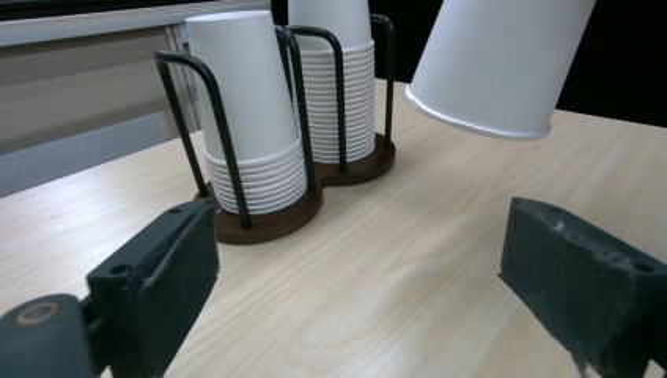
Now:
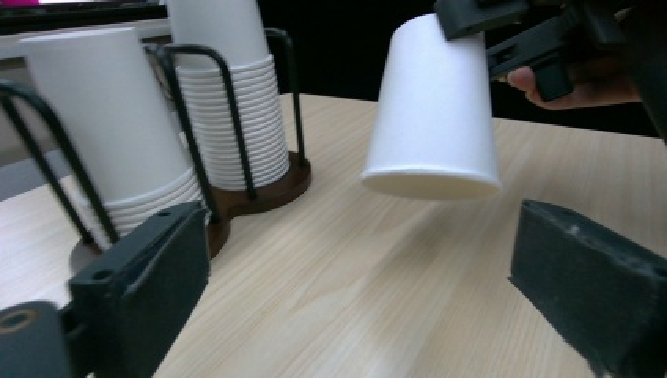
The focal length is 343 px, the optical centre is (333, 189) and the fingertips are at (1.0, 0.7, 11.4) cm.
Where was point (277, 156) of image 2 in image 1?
[367, 135]
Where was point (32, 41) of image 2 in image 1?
[200, 21]
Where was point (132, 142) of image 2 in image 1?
[261, 111]
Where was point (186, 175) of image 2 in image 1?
[295, 145]
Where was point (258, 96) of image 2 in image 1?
[358, 78]
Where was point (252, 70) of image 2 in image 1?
[357, 53]
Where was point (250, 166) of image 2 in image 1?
[346, 142]
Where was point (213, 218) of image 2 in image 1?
[310, 186]
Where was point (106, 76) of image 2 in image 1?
[249, 52]
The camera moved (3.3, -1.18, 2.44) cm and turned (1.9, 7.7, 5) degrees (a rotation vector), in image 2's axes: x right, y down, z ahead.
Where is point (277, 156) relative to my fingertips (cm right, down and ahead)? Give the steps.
Match in image 1: (367, 135)
Lens distortion: small
Without the rotation = (367, 135) rotated by (-1.9, -7.7, -5) degrees = (316, 146)
Parallax in x = 316 - 277 = 39 px
Pixels from centre = 316 - 333 = -17 px
Depth = (focal length * move right - pixels from centre * move ahead) / parallax = (343 * 3.3 - (-17) * 2.44) / 39 = (1131.9 - (-41.48)) / 39 = 1173.38 / 39 = 30.1 cm
Right of the camera = (x - centre x) * depth / focal length = (277 - 333) * 30.1 / 343 = -4.9 cm
Down from the camera = (y - centre y) * depth / focal length = (156 - 189) * 30.1 / 343 = -2.9 cm
From the fingertips = (right, down, depth) - fingertips = (-4.9, -2.9, 30.1) - (1.0, 0.7, 11.4) = (-5.9, -3.6, 18.7) cm
Between the fingers? no
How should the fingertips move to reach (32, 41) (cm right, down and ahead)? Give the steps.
Match in image 1: (200, 21)
Lens distortion: small
Without the rotation = (200, 21) rotated by (-1.9, -7.7, -5) degrees = (132, 39)
Parallax in x = 132 - 32 = 100 px
Pixels from centre = 132 - 333 = -201 px
Depth = (focal length * move right - pixels from centre * move ahead) / parallax = (343 * 3.3 - (-201) * 2.44) / 100 = (1131.9 - (-490.44)) / 100 = 1622.34 / 100 = 16.2 cm
Right of the camera: about -14.4 cm
Down from the camera: about -7.0 cm
From the fingertips = (right, down, depth) - fingertips = (-14.4, -7.0, 16.2) - (1.0, 0.7, 11.4) = (-15.4, -7.7, 4.8) cm
Between the fingers? no
